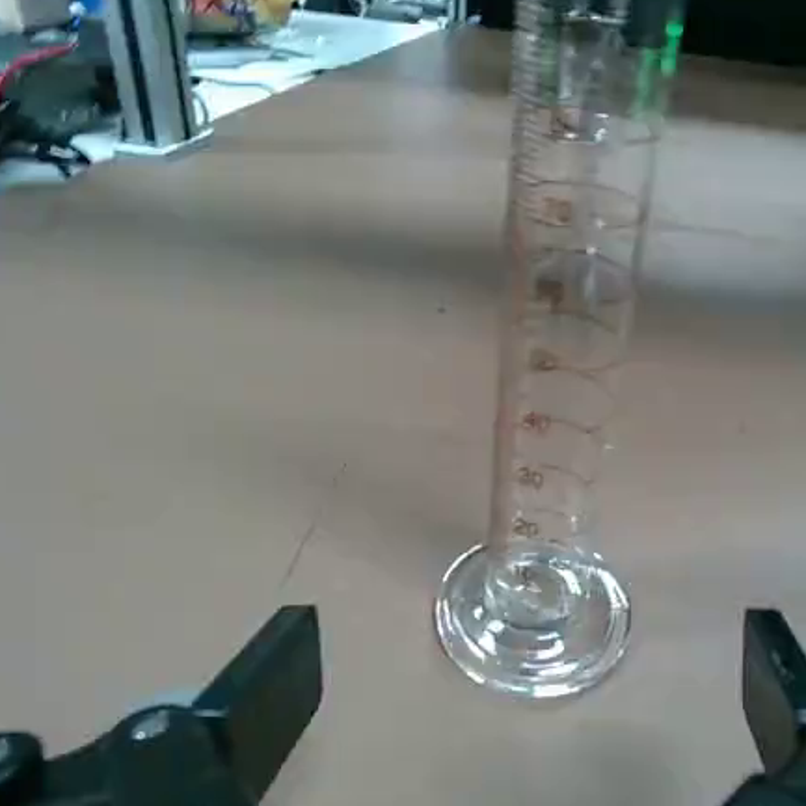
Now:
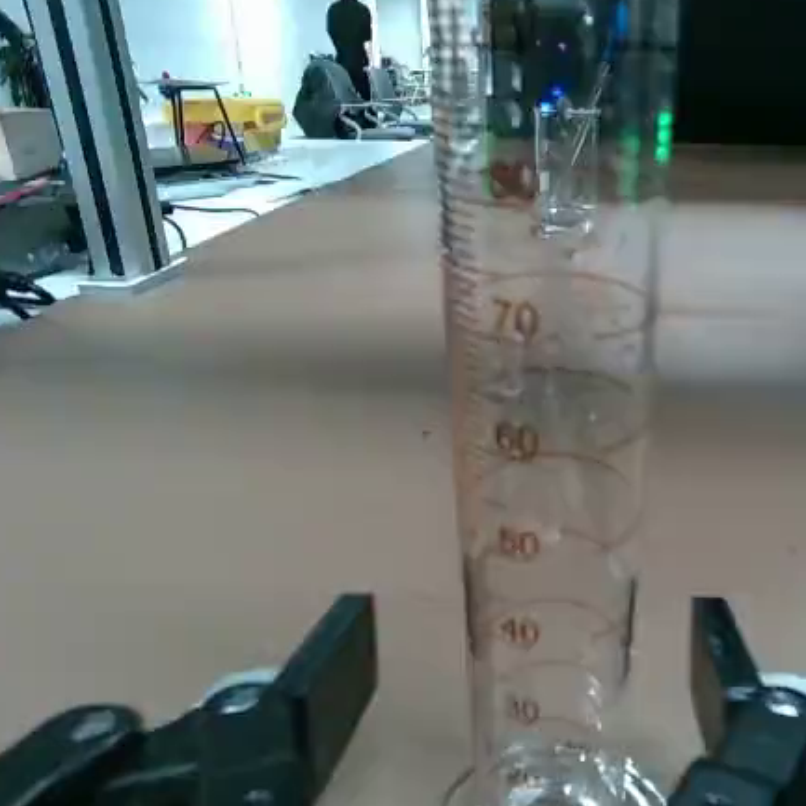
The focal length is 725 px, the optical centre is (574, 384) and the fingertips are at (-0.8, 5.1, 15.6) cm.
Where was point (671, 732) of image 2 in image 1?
[624, 559]
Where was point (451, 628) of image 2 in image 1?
[464, 457]
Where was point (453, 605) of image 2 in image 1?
[476, 442]
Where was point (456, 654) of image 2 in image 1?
[479, 476]
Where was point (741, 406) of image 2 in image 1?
[721, 310]
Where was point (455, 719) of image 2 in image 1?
[470, 518]
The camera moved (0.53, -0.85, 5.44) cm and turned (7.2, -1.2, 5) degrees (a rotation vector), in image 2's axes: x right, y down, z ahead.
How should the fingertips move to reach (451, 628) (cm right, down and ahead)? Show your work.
Match in image 1: (464, 457)
Lens distortion: small
With the camera's turn undone = (464, 457) rotated by (-7.2, 1.2, -5) degrees = (488, 559)
Parallax in y = 559 − 628 = -69 px
Pixels from centre = 559 − 384 = 175 px
Depth = (focal length × move down − pixels from centre × move ahead) ÷ parallax = (725 × (-0.85) − 175 × 5.44) ÷ (-69) = (-616.25 − 952) ÷ (-69) = -1568.25 ÷ (-69) = 22.7 cm
Right of the camera = (x − centre x) × depth ÷ focal length = (451 − 574) × 22.7 ÷ 725 = -3.9 cm
Down from the camera = (y − centre y) × depth ÷ focal length = (628 − 384) × 22.7 ÷ 725 = 7.6 cm
From the fingertips = (right, down, depth) − fingertips = (-3.9, 7.6, 22.7) − (-0.8, 5.1, 15.6) = (-3.1, 2.5, 7.1) cm
If I closed now, would that point be between the fingertips? no
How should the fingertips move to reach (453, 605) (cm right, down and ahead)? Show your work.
Match in image 1: (476, 442)
Lens distortion: small
With the camera's turn undone = (476, 442) rotated by (-7.2, 1.2, -5) degrees = (499, 543)
Parallax in y = 543 − 605 = -62 px
Pixels from centre = 543 − 384 = 159 px
Depth = (focal length × move down − pixels from centre × move ahead) ÷ parallax = (725 × (-0.85) − 159 × 5.44) ÷ (-62) = (-616.25 − 864.96) ÷ (-62) = -1481.21 ÷ (-62) = 23.9 cm
Right of the camera = (x − centre x) × depth ÷ focal length = (453 − 574) × 23.9 ÷ 725 = -4.0 cm
Down from the camera = (y − centre y) × depth ÷ focal length = (605 − 384) × 23.9 ÷ 725 = 7.3 cm
From the fingertips = (right, down, depth) − fingertips = (-4.0, 7.3, 23.9) − (-0.8, 5.1, 15.6) = (-3.2, 2.2, 8.3) cm
If I closed now, would that point be between the fingertips? no
